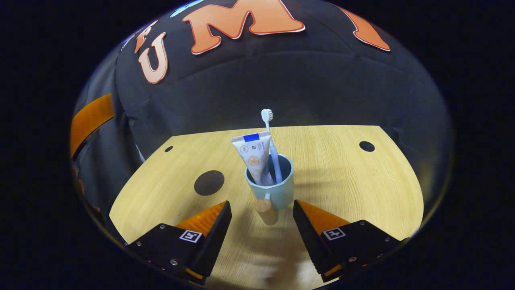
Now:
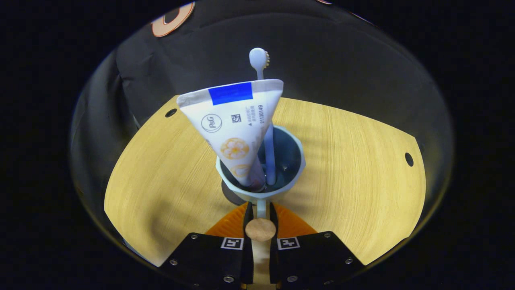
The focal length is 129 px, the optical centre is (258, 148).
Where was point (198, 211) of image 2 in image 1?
hidden
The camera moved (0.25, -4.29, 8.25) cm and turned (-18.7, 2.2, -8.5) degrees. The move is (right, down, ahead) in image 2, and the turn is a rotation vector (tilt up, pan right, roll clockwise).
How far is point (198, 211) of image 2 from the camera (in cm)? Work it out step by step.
In image 1: hidden, so can't triangulate
Estimated depth ~ 17.4 cm
